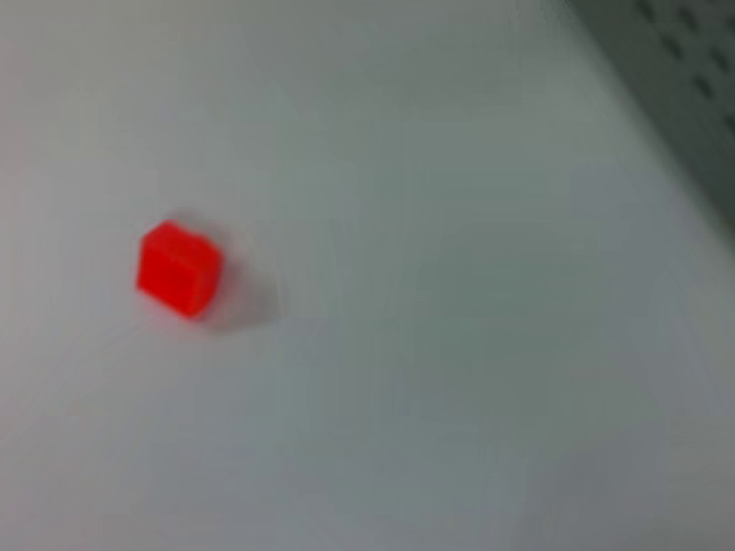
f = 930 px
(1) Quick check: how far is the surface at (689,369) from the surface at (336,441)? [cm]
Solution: Roughly 8.3 centimetres.
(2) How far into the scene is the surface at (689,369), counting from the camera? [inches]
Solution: About 8.4 inches.
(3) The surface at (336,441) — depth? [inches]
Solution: About 8.4 inches.
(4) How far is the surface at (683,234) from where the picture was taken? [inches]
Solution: 8.8 inches or so.
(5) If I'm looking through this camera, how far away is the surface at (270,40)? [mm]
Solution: Roughly 245 millimetres.
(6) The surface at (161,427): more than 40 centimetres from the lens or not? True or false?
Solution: false
